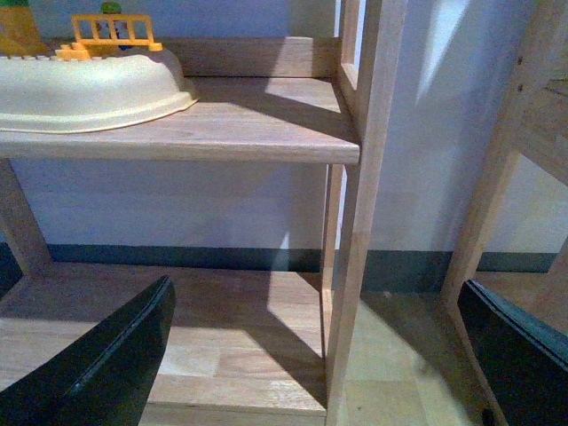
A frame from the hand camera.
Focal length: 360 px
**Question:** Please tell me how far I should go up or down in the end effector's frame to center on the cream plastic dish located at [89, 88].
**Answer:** up: 0.6 inches

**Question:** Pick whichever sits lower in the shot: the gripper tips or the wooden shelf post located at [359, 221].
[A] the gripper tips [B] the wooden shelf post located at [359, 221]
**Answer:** [A]

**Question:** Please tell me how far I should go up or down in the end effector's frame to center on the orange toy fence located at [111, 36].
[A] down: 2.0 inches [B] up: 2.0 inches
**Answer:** [B]

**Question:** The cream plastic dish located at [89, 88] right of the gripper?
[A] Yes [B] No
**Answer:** [B]

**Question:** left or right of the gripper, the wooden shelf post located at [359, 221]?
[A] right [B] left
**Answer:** [A]

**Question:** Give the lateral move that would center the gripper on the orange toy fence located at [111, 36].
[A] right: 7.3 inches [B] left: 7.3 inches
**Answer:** [B]

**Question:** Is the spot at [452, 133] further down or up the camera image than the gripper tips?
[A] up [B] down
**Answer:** [A]

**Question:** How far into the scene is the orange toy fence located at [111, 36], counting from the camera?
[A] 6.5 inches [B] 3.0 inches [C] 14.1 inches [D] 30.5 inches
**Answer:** [C]

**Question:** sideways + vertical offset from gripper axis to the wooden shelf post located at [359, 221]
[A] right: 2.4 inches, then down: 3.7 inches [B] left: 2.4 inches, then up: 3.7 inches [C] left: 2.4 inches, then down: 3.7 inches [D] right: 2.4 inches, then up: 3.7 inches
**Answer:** [A]

